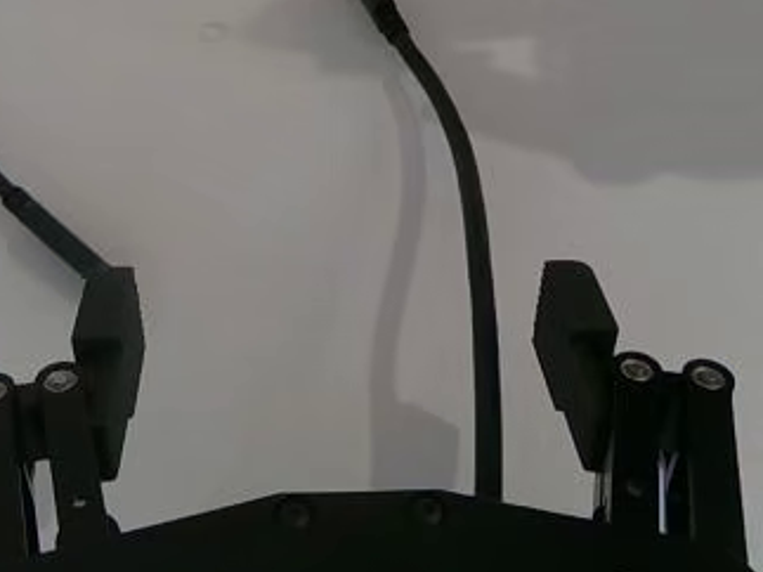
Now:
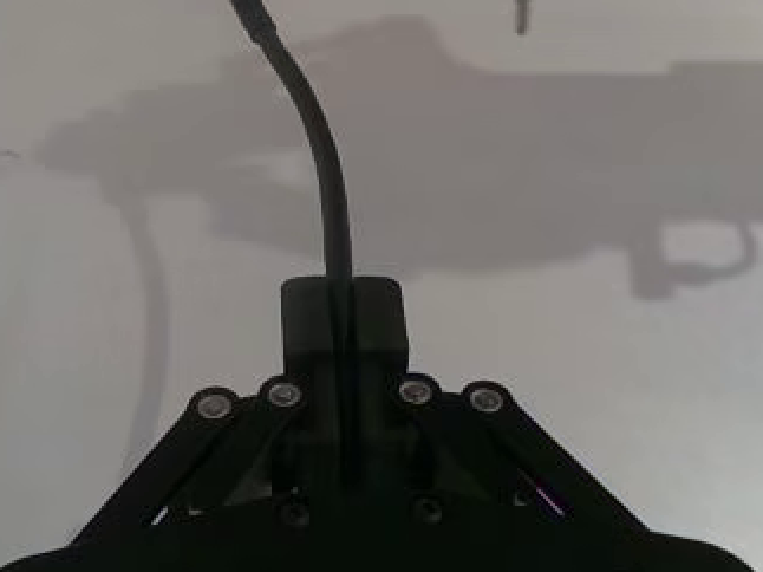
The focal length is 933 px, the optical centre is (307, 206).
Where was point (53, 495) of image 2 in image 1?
[241, 363]
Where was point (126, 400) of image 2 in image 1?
[323, 276]
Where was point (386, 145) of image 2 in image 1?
[622, 38]
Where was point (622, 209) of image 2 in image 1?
out of view
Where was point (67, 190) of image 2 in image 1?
[272, 62]
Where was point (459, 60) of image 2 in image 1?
out of view
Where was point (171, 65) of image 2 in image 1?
out of view
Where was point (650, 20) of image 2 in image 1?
out of view
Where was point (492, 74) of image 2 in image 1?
out of view
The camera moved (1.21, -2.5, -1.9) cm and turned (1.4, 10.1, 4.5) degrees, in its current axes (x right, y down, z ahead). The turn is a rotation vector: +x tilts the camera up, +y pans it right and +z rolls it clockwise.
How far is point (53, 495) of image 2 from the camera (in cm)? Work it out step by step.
In image 1: (241, 363)
Lens distortion: small
With the camera's turn undone = (241, 363) rotated by (-1.4, -10.1, -4.5) degrees = (85, 403)
Disparity in y = 403 − 495 = -92 px
Pixels from centre = 403 − 206 = 197 px
Depth = (focal length × move down − pixels from centre × move ahead) / disparity = (933 × (-2.5) − 197 × (-1.9)) / (-92) = (-2332.5 − (-374.3)) / (-92) = -1958.2 / (-92) = 21.3 cm
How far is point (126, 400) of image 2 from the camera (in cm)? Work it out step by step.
In image 1: (323, 276)
Lens distortion: small
With the camera's turn undone = (323, 276) rotated by (-1.4, -10.1, -4.5) degrees = (164, 305)
Disparity in y = 305 − 400 = -95 px
Pixels from centre = 305 − 206 = 99 px
Depth = (focal length × move down − pixels from centre × move ahead) / disparity = (933 × (-2.5) − 99 × (-1.9)) / (-95) = (-2332.5 − (-188.1)) / (-95) = -2144.4 / (-95) = 22.6 cm
